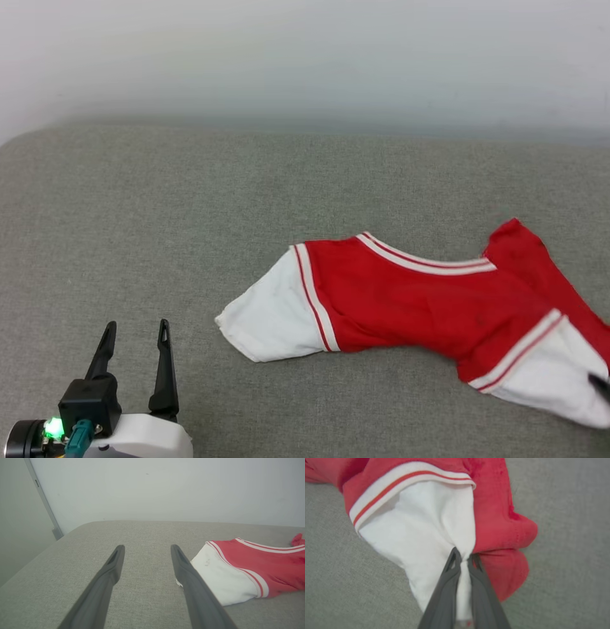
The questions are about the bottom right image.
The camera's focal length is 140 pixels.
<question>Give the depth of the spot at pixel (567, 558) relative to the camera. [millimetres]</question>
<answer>About 140 mm.</answer>
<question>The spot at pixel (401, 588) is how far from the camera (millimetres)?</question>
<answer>About 144 mm.</answer>
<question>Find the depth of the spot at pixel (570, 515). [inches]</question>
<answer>About 6.0 in.</answer>
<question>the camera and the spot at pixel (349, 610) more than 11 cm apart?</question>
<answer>Yes.</answer>
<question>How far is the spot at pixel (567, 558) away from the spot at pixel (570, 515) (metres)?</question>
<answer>About 0.052 m.</answer>
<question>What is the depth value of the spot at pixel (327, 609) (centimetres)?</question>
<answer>About 14.8 cm.</answer>
